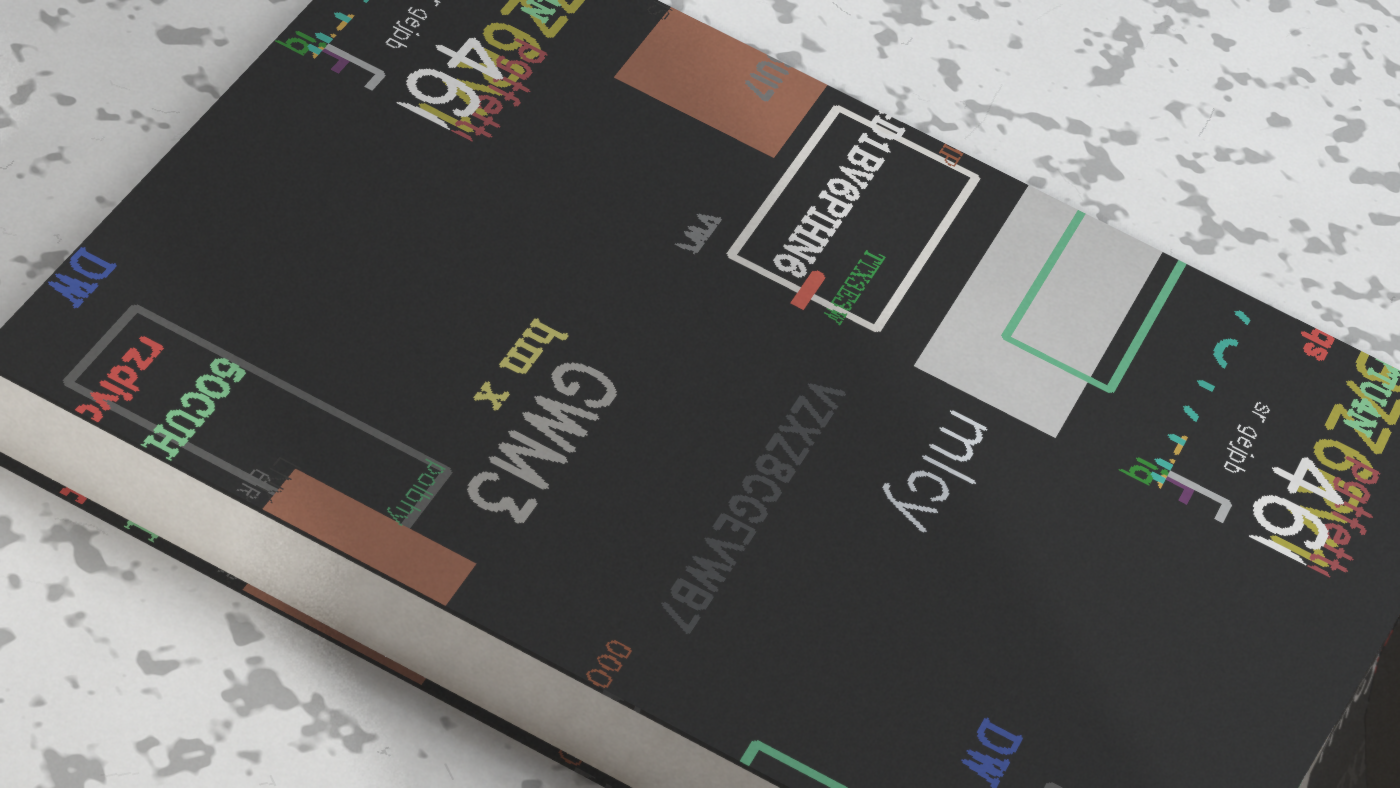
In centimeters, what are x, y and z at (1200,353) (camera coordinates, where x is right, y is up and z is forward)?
(7.8, 0.6, 58.1)

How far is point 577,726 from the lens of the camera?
0.51m

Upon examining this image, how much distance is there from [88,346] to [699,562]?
0.299 ft

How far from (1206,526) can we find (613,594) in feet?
0.31

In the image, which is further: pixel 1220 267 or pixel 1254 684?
pixel 1220 267

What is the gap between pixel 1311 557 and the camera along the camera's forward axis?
555mm

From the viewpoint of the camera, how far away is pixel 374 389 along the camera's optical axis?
1.743ft

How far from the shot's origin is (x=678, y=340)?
21.80 inches

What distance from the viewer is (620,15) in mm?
602

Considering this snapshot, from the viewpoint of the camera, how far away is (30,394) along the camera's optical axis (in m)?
0.52

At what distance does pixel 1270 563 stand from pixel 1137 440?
2.8 centimetres

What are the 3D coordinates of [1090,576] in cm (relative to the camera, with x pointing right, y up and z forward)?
(5.7, -2.6, 54.1)

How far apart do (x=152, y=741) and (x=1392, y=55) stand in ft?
0.94

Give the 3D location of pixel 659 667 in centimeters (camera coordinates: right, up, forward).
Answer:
(-0.6, -3.7, 50.9)

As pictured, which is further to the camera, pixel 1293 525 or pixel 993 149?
pixel 993 149

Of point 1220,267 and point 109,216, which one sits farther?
point 1220,267

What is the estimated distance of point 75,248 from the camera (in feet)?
1.84

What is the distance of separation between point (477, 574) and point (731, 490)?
0.04 m

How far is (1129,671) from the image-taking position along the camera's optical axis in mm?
530

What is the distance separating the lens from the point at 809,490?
0.54 m

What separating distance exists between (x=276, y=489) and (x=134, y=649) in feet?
0.10
